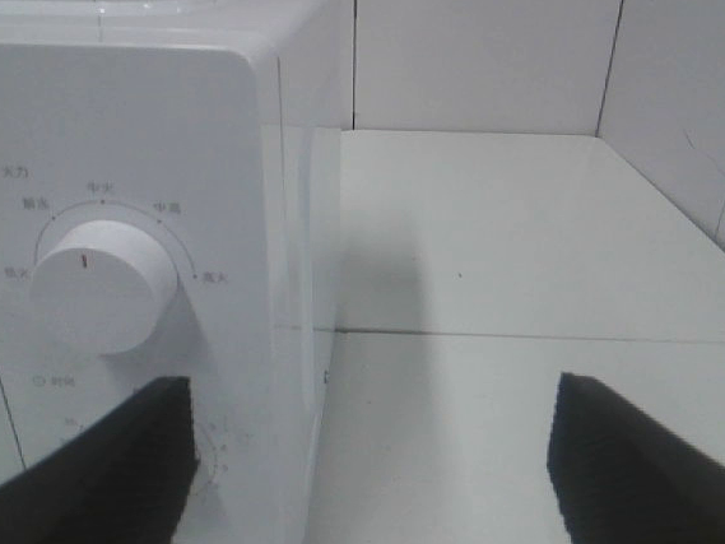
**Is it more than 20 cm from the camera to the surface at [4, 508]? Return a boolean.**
false

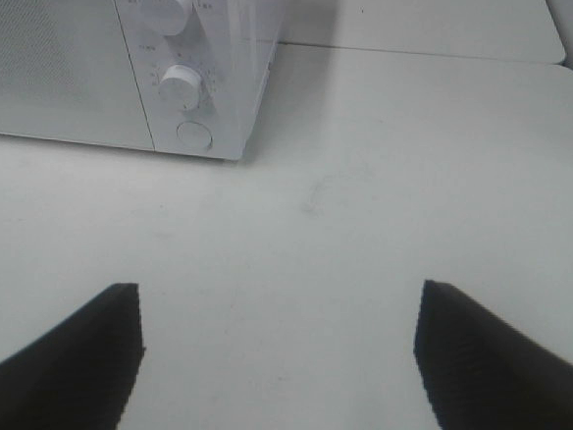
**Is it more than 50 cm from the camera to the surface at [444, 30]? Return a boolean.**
true

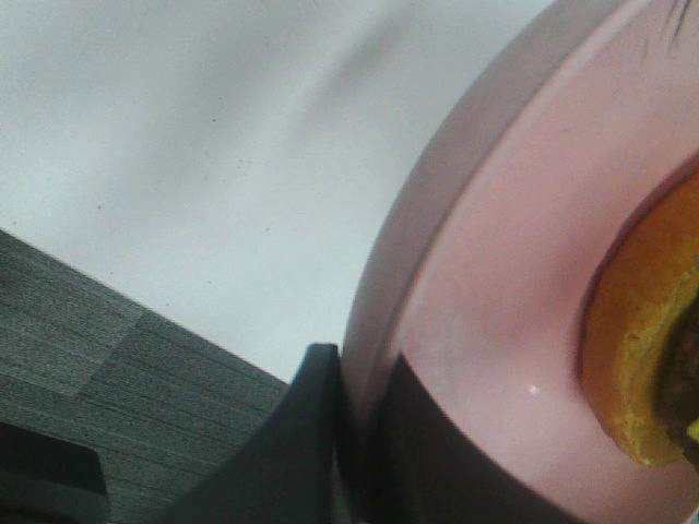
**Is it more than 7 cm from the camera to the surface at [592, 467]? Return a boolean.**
true

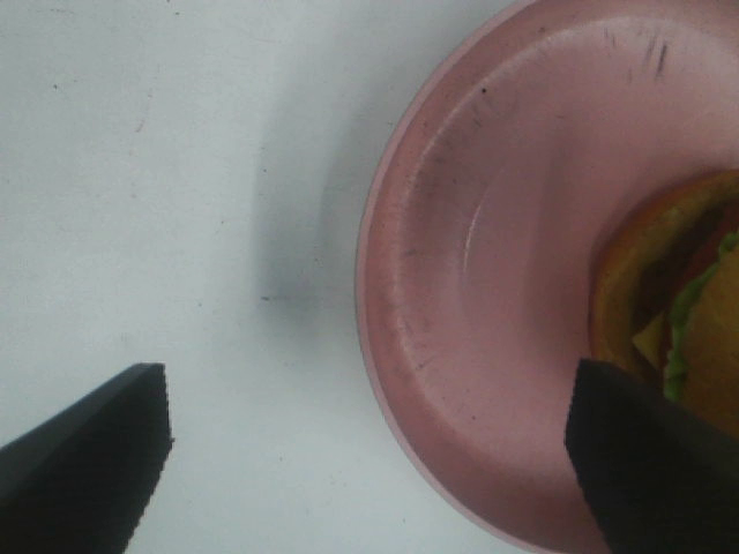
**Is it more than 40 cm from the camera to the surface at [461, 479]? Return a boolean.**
false

